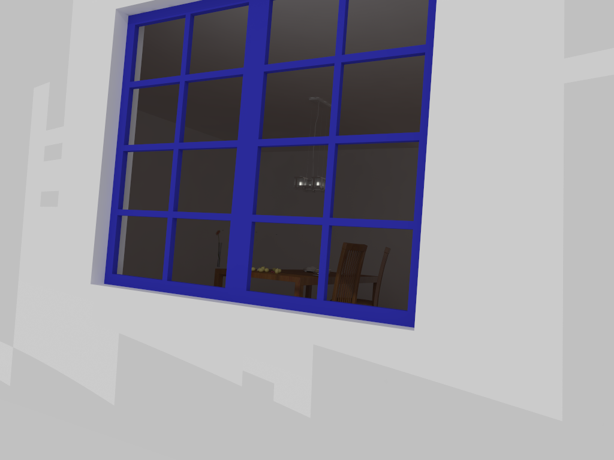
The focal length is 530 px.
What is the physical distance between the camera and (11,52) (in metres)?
3.19

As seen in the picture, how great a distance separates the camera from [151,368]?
2.46 m

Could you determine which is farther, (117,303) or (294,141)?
(117,303)

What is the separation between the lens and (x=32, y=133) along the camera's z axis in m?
3.03

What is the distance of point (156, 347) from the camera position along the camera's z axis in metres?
2.46

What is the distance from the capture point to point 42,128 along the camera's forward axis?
9.82 ft

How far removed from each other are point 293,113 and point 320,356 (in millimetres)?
4352

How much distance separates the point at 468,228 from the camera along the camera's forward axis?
5.93 ft

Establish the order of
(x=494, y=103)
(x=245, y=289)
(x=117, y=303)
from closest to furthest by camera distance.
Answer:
(x=494, y=103) < (x=245, y=289) < (x=117, y=303)

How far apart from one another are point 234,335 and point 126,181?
3.80 ft

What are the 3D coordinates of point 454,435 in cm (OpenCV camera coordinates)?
(49, 69, 178)

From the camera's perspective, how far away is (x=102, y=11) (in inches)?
111

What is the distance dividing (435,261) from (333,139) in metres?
0.67

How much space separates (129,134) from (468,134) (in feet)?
6.08

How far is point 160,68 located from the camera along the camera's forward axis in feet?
15.7

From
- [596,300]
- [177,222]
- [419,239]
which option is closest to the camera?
[596,300]

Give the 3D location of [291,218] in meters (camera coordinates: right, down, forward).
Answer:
(-0.07, -0.05, 2.25)

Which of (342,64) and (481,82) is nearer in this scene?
(481,82)

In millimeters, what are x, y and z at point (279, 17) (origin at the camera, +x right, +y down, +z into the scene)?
(-185, -1416, 3531)

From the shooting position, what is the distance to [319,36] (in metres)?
3.81

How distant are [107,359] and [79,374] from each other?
0.72ft

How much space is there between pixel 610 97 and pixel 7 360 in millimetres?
3165

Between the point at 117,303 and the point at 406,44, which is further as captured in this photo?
the point at 406,44
